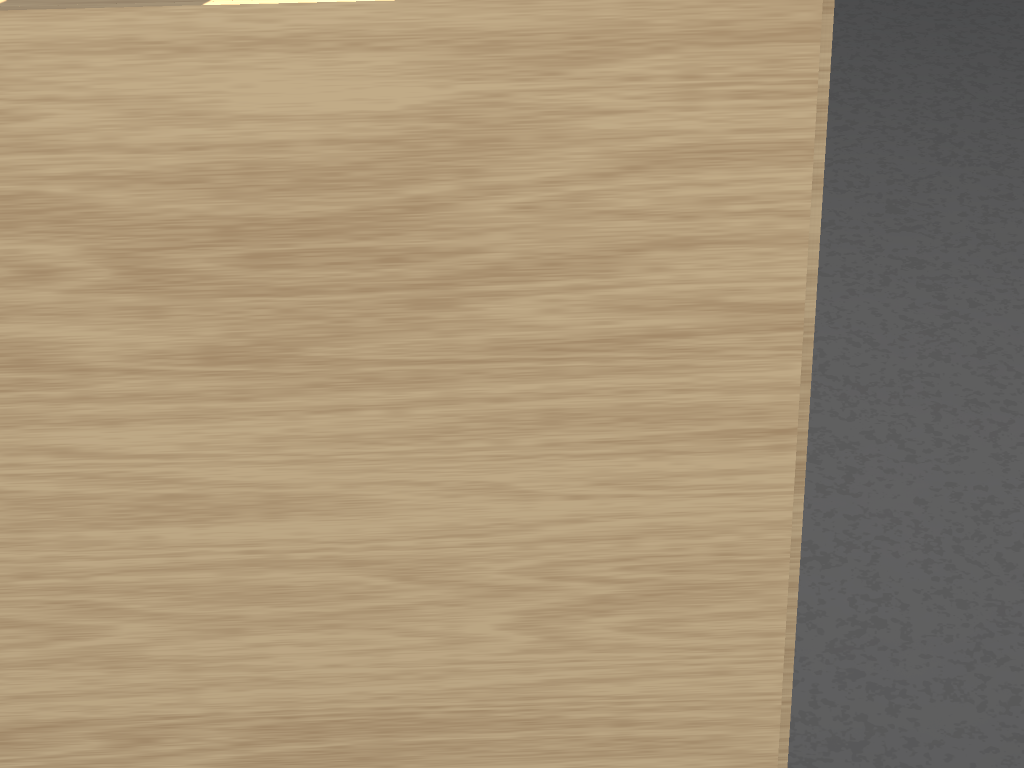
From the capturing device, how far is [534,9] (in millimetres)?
1047

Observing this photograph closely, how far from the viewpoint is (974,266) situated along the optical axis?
2130 millimetres

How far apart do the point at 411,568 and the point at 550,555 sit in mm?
66

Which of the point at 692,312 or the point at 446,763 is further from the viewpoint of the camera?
the point at 446,763

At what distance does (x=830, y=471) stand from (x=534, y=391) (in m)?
0.754

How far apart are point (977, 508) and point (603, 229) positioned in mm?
790

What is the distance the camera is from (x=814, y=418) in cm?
192.4

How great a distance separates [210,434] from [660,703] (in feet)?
0.878

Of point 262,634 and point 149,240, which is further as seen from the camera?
point 262,634

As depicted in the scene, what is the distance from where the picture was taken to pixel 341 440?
1.152 meters

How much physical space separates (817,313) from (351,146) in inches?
40.94

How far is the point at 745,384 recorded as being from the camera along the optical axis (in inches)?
45.14

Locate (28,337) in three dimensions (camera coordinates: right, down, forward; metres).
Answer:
(-0.216, -0.021, 1.117)

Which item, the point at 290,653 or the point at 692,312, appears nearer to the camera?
the point at 692,312

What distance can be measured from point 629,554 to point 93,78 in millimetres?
342

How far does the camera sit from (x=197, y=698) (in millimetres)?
1225

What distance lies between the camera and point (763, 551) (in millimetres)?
1195

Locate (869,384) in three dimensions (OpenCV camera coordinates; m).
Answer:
(0.281, 0.000, 1.966)

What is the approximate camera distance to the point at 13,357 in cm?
112.2

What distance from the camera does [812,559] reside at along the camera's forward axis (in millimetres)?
1764

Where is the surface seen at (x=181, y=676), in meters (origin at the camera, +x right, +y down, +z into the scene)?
(-0.161, 0.142, 1.218)
